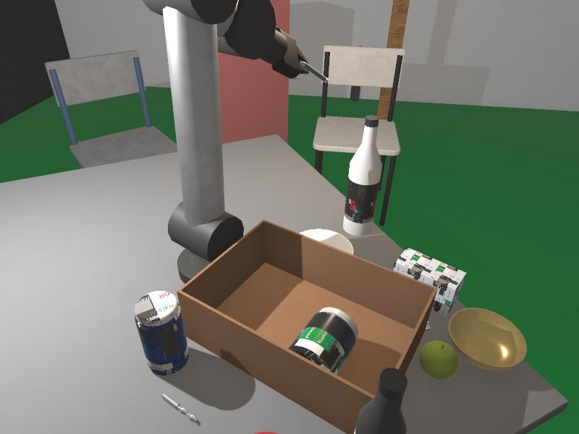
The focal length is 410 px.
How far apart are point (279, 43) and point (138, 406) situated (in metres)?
0.711

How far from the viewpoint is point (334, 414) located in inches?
24.86

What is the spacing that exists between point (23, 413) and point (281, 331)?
17.32 inches

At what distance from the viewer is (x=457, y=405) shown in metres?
0.681

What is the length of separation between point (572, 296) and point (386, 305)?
1541mm

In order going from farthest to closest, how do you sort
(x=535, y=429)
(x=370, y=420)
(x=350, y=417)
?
(x=535, y=429) > (x=350, y=417) > (x=370, y=420)

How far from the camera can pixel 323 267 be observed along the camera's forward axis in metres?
0.864

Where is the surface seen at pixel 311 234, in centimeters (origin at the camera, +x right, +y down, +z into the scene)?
(5.5, 4.4, 103.0)

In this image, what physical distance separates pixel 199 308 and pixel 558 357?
1551 mm

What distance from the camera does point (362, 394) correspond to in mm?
569

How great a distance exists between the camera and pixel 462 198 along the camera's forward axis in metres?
2.559

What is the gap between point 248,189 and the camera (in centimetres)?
123.6

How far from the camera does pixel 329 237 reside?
3.365 feet

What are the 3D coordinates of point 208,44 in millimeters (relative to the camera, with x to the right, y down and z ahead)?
(-129, -274, 656)

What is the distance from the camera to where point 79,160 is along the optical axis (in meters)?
1.912

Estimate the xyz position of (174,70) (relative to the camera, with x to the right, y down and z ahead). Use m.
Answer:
(-0.188, -0.238, 0.673)

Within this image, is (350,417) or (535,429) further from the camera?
(535,429)

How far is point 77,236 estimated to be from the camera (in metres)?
1.033

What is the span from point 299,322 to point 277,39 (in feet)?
1.848

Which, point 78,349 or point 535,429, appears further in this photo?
point 535,429

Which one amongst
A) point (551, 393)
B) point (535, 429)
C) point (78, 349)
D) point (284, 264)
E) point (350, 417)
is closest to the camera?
point (350, 417)

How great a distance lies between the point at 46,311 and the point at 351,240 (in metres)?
0.689

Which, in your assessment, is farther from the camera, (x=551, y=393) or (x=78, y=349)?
(x=78, y=349)
